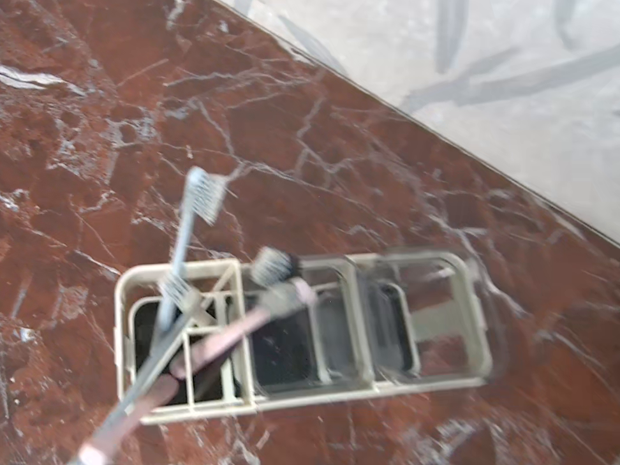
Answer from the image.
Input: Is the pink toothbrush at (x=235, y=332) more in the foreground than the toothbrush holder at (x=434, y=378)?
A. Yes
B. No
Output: A
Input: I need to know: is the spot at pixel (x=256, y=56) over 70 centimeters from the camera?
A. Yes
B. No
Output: B
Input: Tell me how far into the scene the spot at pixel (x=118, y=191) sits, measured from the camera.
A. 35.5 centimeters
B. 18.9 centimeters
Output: A
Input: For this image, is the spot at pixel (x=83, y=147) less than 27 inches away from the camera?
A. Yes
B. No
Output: A
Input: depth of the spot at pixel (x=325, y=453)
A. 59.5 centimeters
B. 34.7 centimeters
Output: B
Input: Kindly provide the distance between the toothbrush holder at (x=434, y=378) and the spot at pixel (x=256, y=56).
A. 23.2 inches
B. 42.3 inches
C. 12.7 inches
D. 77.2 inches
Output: C
